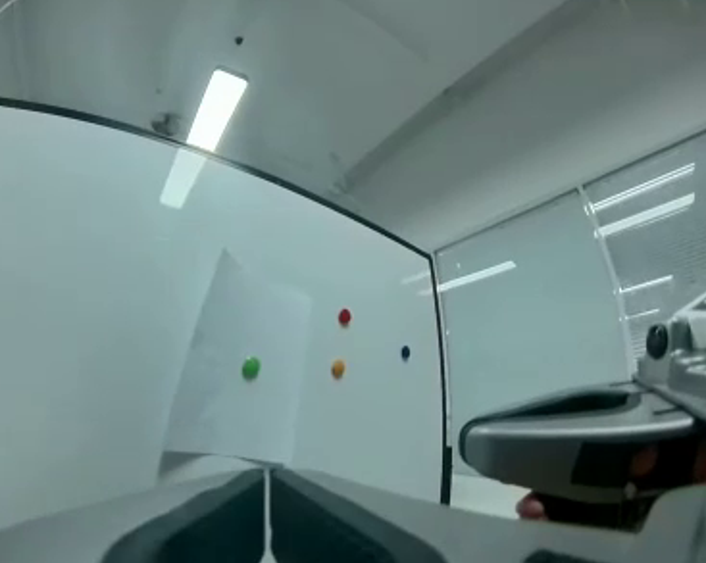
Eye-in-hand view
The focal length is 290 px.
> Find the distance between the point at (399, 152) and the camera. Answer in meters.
2.65 m
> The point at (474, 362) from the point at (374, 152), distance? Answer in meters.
1.91 m
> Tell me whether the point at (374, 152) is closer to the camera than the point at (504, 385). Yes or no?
no
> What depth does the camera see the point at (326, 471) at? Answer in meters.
0.44 m
